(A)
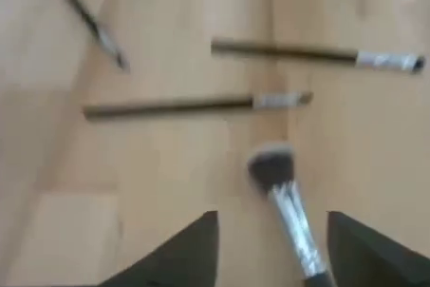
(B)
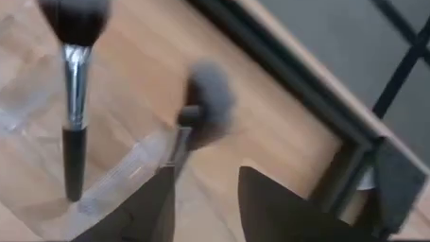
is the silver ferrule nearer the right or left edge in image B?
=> Left.
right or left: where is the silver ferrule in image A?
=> Right.
